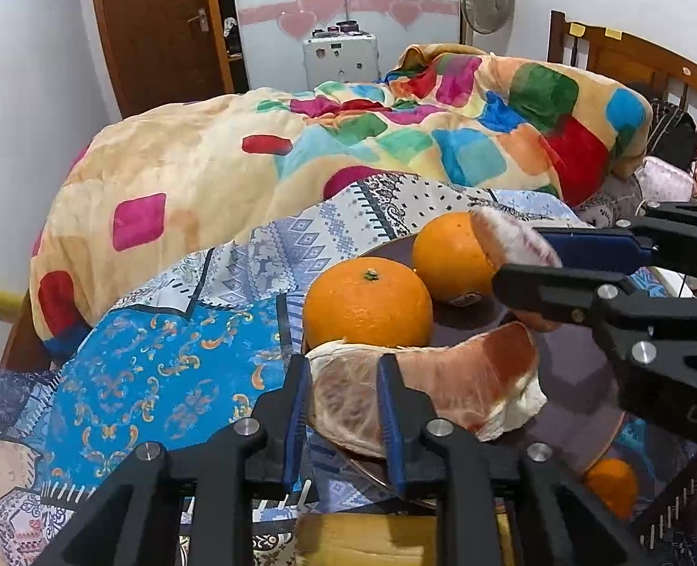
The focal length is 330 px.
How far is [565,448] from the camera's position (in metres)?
0.122

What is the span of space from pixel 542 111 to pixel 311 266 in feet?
1.850

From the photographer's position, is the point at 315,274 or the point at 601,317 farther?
the point at 315,274

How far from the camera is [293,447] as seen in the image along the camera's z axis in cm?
7.5

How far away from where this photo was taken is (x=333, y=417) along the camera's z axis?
122 mm

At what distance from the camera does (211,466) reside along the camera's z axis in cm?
6.2

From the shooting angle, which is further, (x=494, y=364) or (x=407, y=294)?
(x=407, y=294)

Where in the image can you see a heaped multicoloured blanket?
(290, 149)

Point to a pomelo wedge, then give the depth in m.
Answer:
(463, 379), 0.128 m

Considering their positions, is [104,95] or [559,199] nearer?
[559,199]

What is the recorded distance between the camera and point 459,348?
0.444ft

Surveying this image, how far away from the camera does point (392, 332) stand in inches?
5.60

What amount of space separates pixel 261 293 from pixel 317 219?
10.3cm

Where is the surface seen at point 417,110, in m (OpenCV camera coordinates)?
(0.145, -0.362, 0.616)

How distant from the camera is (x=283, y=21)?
1389 millimetres

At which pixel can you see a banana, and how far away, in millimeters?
(372,553), 89 millimeters

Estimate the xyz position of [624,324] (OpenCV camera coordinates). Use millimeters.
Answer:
(76, 11, 67)

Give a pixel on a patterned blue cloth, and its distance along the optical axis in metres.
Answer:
(157, 363), 0.193 metres

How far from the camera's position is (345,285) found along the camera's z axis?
6.01 inches

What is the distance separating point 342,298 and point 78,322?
0.511m

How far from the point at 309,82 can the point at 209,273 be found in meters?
1.434
